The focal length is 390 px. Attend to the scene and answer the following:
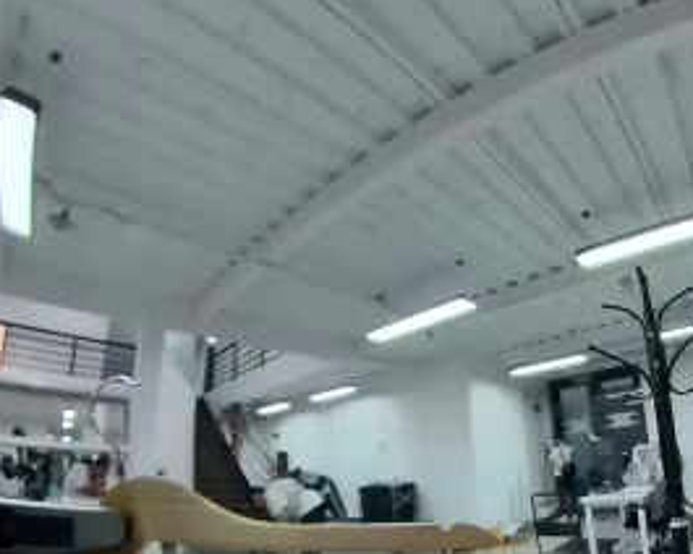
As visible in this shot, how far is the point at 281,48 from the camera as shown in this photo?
72.32 inches

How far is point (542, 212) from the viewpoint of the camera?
2.618 meters

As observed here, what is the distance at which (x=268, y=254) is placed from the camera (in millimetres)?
3123

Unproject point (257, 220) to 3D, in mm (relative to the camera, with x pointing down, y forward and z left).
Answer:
(-405, 3111, 644)

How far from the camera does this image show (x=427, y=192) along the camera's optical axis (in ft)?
8.612

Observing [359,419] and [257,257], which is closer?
[257,257]

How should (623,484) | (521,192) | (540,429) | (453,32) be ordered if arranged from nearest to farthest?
(453,32) → (521,192) → (623,484) → (540,429)

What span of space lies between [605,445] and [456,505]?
223.3cm

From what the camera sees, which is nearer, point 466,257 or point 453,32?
point 453,32

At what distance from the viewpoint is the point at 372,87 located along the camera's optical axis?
77.40 inches

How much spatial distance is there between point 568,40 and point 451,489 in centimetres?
493.2

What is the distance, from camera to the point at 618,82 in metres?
1.570

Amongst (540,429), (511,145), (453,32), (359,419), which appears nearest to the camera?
(453,32)

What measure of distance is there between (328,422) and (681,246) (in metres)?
5.435

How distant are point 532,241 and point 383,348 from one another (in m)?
2.760

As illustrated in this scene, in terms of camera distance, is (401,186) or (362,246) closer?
(401,186)

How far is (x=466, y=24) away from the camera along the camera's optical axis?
1.570 meters

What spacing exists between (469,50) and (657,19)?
805 mm

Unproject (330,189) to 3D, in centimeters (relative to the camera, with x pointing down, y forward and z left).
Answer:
(-53.6, 260.2, 10.7)

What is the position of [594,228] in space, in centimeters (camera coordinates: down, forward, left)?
(-46.3, 267.5, -185.6)

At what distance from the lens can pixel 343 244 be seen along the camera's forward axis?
3.308 meters

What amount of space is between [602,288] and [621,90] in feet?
8.452

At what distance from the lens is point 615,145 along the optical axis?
1911 millimetres
